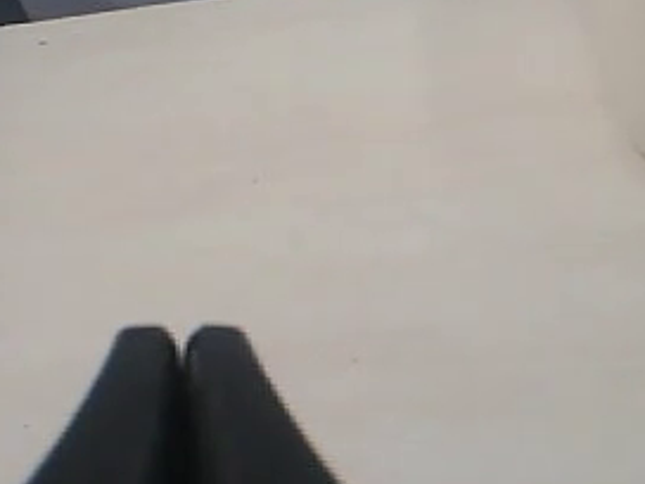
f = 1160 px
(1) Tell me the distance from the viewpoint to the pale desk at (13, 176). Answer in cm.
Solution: 54.8 cm
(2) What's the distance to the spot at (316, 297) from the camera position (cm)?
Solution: 45.0 cm
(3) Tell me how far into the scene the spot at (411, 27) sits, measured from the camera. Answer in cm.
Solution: 62.0 cm
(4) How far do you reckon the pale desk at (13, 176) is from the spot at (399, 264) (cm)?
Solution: 20.2 cm
